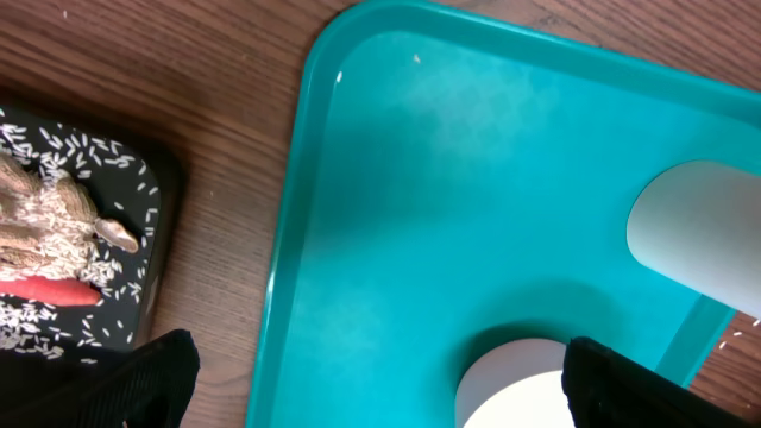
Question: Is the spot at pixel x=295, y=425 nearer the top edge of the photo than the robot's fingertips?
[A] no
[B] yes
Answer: [A] no

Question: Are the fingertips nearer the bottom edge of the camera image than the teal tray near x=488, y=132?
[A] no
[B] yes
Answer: [B] yes

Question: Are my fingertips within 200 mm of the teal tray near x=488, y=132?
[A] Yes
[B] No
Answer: [A] Yes

